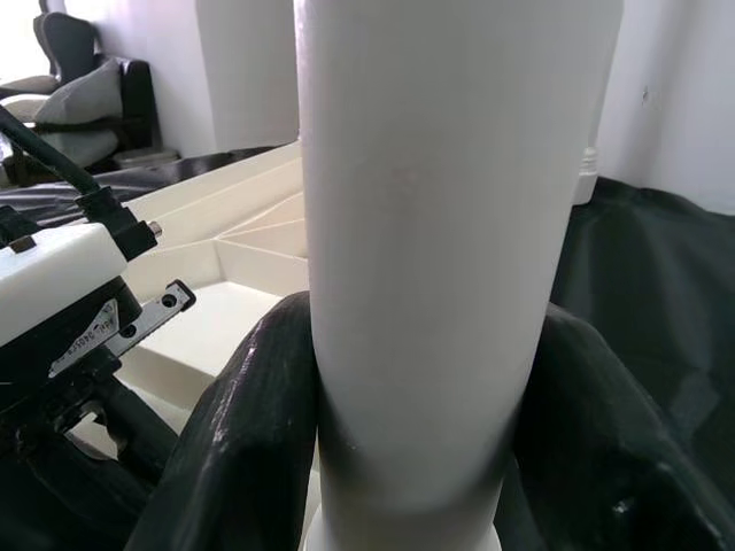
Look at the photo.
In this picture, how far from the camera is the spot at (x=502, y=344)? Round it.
6 centimetres

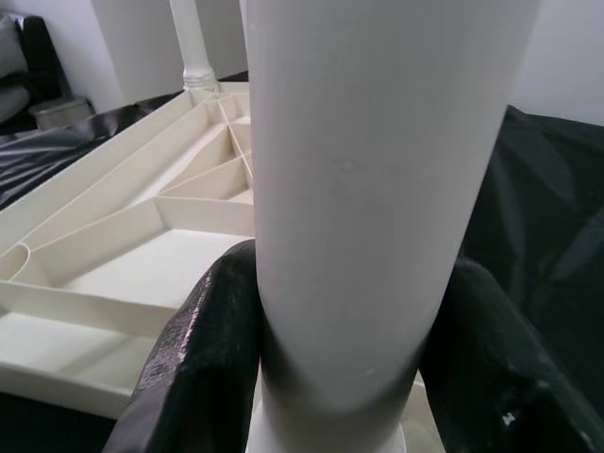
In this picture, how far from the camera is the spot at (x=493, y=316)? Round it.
6 centimetres

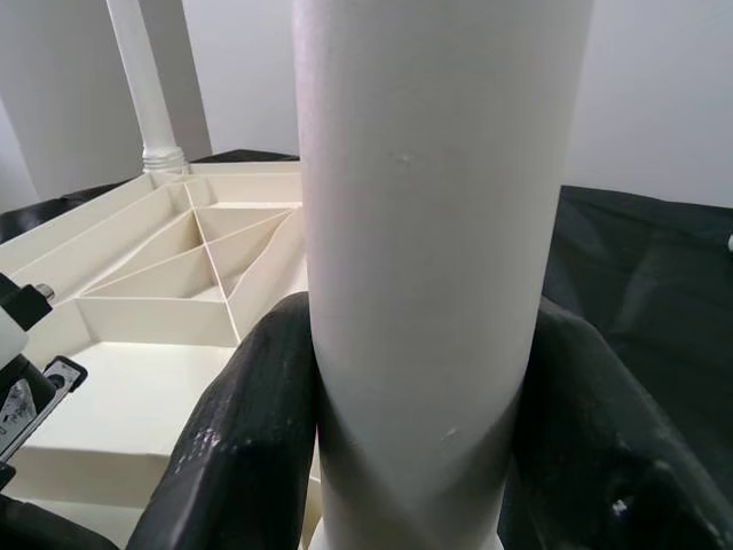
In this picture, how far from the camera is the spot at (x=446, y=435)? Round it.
6 centimetres

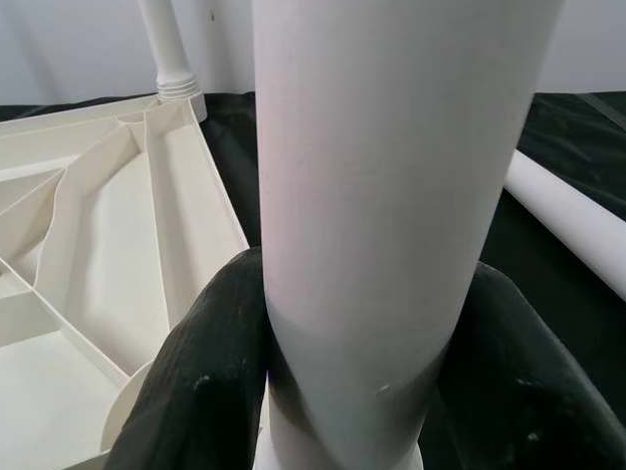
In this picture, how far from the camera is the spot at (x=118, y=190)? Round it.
36 centimetres

